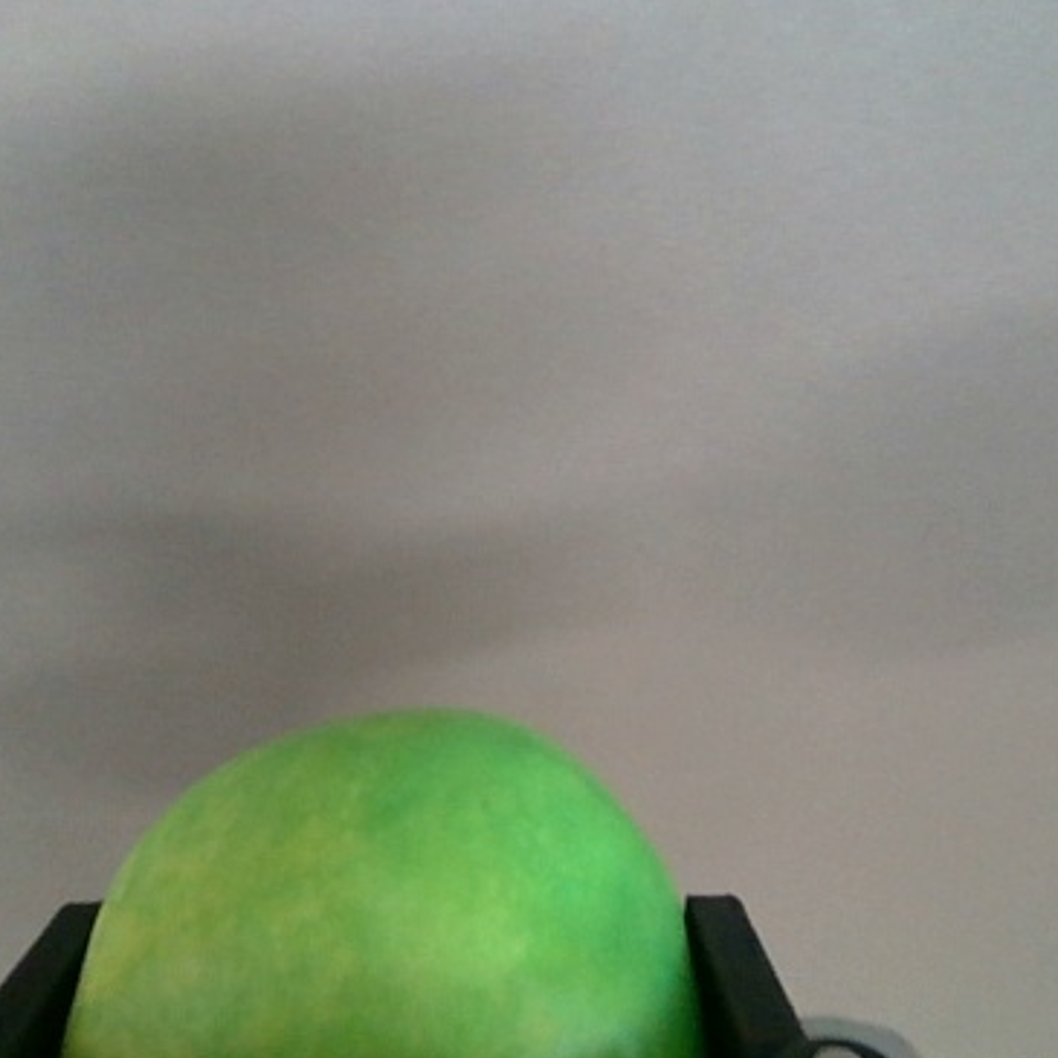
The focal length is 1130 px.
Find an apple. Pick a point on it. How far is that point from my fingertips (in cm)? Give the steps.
Where the fingertips would meet: at (401, 931), depth ≈ 16.4 cm
Apple: at (389, 981), depth ≈ 11.4 cm
Forward = object depth − fingertip depth = 11.4 − 16.4 = -5.0 cm
Right of the fingertips ≈ 0.2 cm
Down from the fingertips ≈ -1.3 cm
Distance = √(forward² + right² + down²) = √((-5.0)² + 0.2² + (-1.3)²) = 5.2 cm
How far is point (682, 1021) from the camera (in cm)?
12.6
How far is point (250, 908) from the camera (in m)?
0.119
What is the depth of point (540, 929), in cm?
12.0
